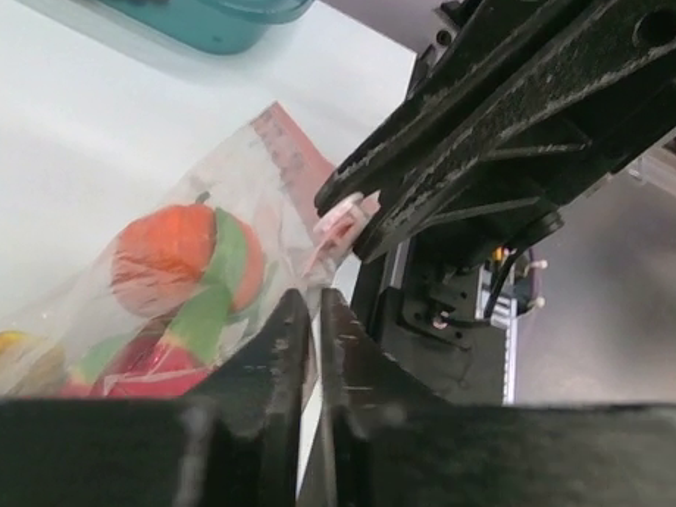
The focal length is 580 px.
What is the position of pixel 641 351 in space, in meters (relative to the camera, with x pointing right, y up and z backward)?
(0.306, -0.099, -0.590)

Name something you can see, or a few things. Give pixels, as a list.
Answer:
- pink-red zipper (284,150)

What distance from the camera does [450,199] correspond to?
144 millimetres

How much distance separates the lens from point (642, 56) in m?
0.121

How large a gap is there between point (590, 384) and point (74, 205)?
18.55 inches

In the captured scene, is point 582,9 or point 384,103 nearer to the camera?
point 582,9

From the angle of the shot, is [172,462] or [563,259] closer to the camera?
[172,462]

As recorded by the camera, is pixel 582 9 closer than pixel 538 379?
Yes

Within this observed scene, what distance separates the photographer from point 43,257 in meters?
0.387

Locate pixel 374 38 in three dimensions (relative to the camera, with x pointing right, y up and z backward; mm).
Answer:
(42, 252, -668)

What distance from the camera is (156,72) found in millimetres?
508

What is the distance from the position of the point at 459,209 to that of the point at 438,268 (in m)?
0.358

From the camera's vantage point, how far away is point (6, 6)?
47.4cm

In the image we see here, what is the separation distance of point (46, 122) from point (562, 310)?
494mm

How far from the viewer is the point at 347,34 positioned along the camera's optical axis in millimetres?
652

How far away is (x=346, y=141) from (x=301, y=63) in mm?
104

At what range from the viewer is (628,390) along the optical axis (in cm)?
55.6

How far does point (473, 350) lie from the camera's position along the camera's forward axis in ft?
1.629
